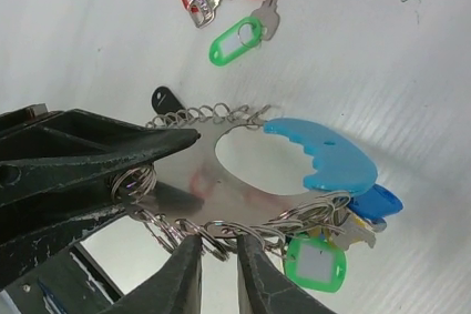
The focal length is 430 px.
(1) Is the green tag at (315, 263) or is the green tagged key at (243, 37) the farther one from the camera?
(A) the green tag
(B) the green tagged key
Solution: (B)
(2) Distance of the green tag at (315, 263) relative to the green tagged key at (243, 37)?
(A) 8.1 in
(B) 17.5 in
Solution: (A)
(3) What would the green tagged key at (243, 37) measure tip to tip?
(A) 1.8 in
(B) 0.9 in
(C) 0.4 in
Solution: (A)
